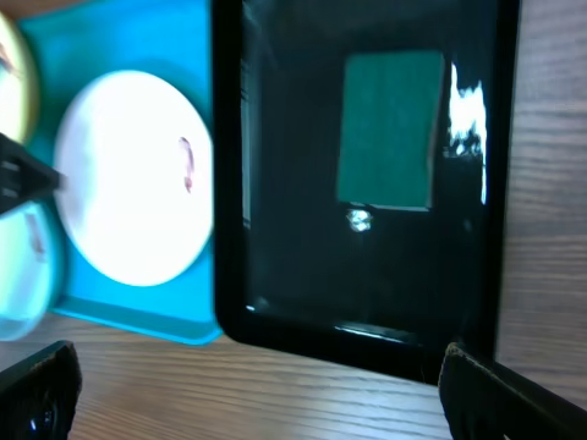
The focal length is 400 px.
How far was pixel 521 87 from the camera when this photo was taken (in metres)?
0.244

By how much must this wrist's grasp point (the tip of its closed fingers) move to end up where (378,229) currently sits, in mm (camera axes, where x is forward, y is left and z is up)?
(187, -67, 28)

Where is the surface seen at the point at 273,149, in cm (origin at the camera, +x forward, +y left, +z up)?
(30.3, 1.6, 5.4)

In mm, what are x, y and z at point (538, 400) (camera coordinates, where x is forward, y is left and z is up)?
(69, -40, -30)

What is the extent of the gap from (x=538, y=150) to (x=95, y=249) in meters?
0.371

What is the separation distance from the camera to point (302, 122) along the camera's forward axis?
0.958ft

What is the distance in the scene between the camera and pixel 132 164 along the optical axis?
1.163 ft

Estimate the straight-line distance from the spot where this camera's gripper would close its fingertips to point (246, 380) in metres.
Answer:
0.268

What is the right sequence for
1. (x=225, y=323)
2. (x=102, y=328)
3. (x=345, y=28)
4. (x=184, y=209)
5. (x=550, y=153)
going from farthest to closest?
(x=102, y=328) > (x=184, y=209) > (x=225, y=323) > (x=345, y=28) > (x=550, y=153)

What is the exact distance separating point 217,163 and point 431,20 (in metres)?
0.167

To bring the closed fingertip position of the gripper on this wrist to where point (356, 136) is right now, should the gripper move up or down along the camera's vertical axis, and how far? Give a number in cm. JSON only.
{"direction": "up", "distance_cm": 8.7}

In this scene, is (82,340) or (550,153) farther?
(82,340)

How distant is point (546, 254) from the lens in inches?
9.79

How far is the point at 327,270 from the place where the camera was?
298 mm

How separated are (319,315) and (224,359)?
103mm

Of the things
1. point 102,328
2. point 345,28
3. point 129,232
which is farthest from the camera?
point 102,328

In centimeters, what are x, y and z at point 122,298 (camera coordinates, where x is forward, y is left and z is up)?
(38.0, 16.9, -7.8)

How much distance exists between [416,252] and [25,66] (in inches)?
15.74

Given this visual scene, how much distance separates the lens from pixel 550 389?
25.6cm

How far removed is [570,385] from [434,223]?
0.404ft

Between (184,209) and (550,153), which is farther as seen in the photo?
(184,209)

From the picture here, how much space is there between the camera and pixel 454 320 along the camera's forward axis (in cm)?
26.9

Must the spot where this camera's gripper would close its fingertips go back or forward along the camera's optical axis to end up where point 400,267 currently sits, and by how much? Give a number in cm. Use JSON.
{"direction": "forward", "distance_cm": 18.4}

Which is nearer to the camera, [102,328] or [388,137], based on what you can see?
[388,137]

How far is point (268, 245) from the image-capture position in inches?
12.30

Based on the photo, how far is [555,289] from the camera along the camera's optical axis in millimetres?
249

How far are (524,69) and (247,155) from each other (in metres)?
0.188
